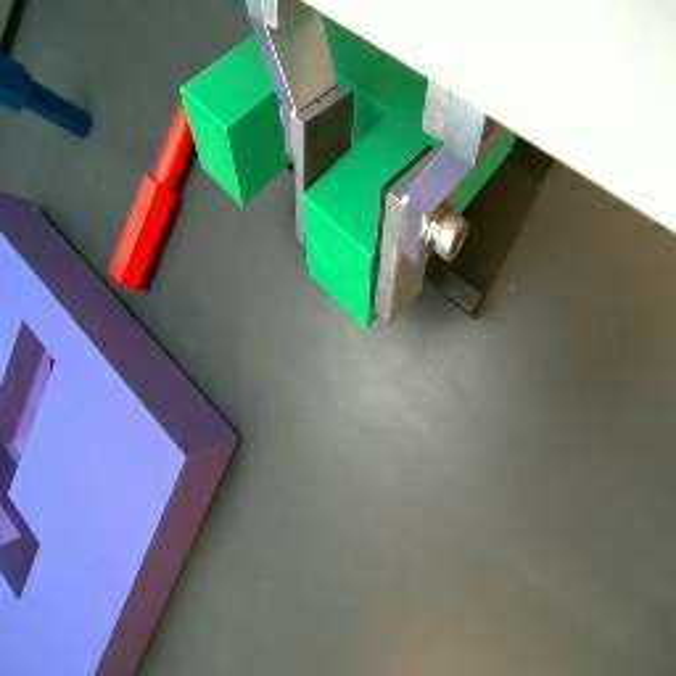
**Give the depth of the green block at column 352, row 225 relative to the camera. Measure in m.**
Somewhere near 0.136 m.

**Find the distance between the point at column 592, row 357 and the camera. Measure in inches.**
Maybe 7.7 in.

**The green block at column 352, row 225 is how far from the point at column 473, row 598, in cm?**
They're about 16.3 cm apart.

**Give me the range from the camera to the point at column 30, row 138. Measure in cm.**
The point at column 30, row 138 sits about 32.7 cm away.

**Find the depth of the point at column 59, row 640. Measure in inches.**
It's roughly 9.4 in from the lens.

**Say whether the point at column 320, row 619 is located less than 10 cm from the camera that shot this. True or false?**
false

